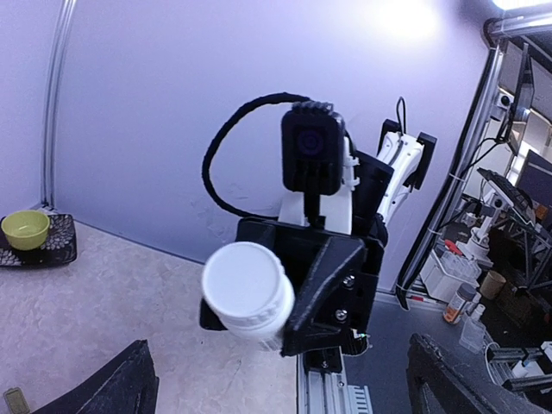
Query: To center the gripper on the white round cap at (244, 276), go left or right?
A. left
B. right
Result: A
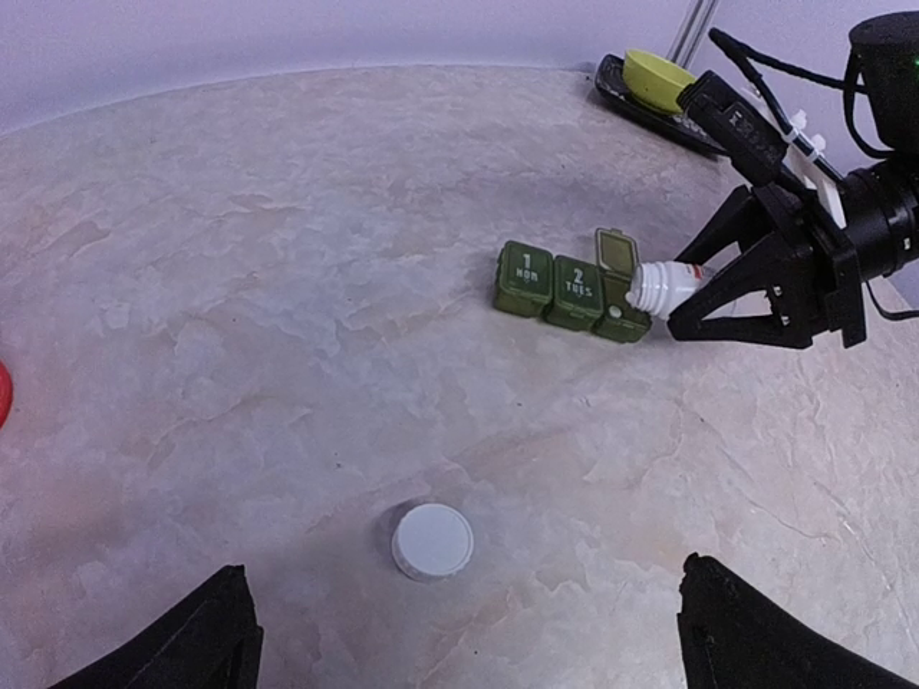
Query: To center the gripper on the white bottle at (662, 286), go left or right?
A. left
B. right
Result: B
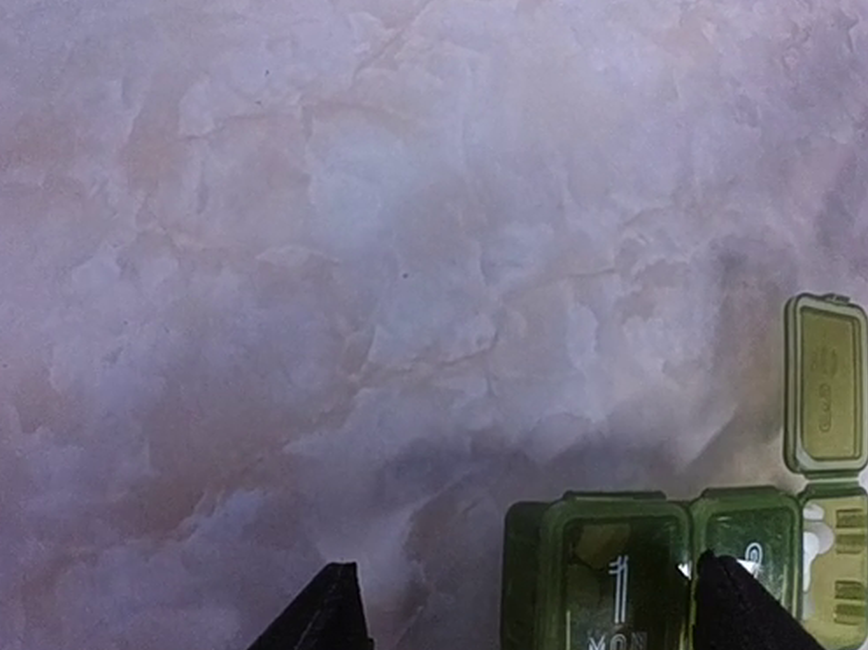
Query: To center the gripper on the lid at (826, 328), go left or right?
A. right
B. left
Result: A
